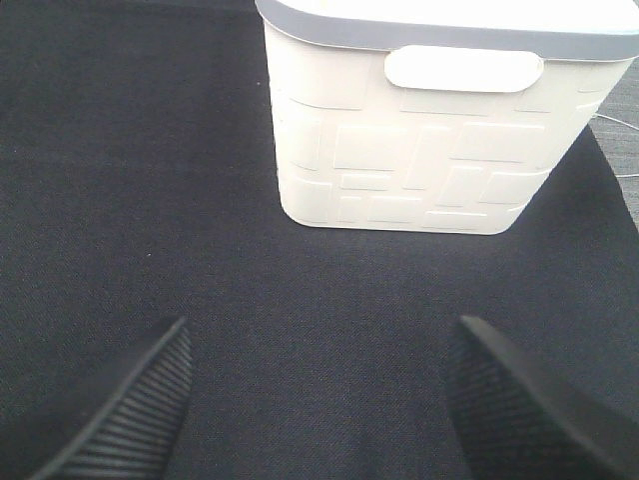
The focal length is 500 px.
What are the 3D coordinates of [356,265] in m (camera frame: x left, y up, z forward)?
(-0.032, -0.037, 0.427)

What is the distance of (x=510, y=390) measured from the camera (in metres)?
0.091

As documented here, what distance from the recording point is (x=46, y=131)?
499 mm

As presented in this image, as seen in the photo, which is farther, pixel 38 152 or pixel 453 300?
pixel 38 152

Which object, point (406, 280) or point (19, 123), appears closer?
point (406, 280)

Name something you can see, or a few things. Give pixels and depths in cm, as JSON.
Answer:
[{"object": "white bin", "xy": [419, 150], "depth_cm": 35.3}]

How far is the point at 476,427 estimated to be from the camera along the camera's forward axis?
0.103 meters

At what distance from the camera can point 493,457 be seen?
0.096 m

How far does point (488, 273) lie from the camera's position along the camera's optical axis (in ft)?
1.414

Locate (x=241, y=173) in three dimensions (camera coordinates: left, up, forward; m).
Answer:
(0.076, 0.048, 0.483)

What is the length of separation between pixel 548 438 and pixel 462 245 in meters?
0.379

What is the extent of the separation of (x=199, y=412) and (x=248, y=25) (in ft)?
1.594

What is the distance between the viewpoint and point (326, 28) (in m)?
0.268

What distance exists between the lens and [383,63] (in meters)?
0.290

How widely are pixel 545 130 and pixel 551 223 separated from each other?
0.541 ft

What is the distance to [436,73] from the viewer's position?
290 mm

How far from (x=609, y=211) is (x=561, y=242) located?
7.1 centimetres

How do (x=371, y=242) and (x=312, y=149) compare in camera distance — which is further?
(x=371, y=242)
